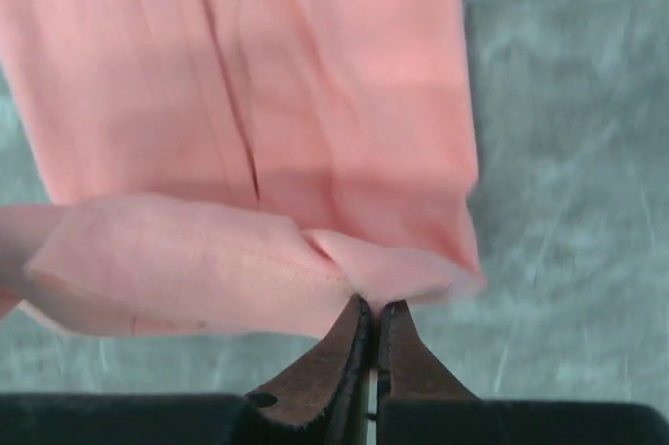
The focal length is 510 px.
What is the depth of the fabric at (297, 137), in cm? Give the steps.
Physical size ≈ 22.1 cm
Edge pixels: (29, 137), (473, 137)
Size in the image = 473 − 29 = 444 px
Depth = focal length × physical size / size in the image = 510 × 22.1 / 444 = 25.4 cm
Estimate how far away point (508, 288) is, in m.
0.268
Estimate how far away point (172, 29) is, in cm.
23.4
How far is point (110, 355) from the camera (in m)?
0.302
